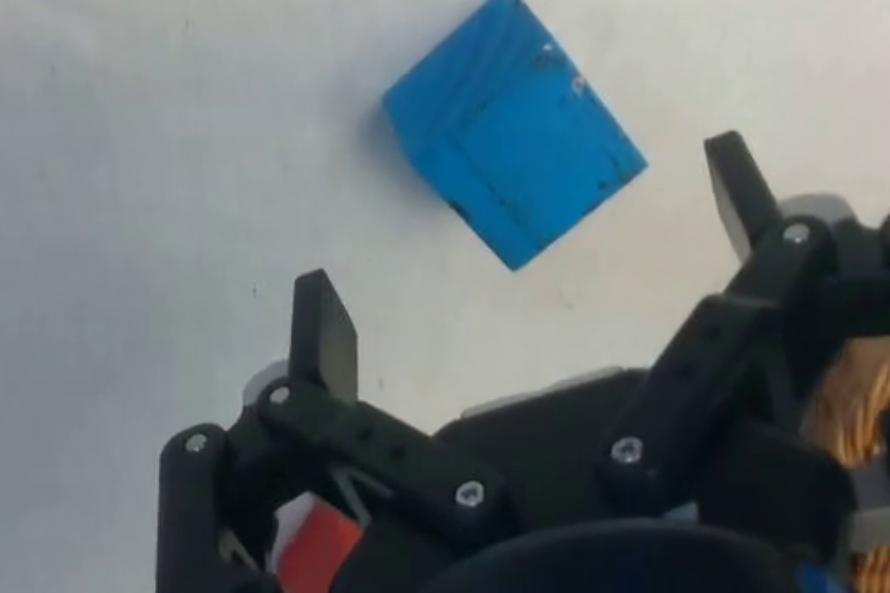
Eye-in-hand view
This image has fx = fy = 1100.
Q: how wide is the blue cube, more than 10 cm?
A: no
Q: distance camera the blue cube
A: approx. 29.2 cm
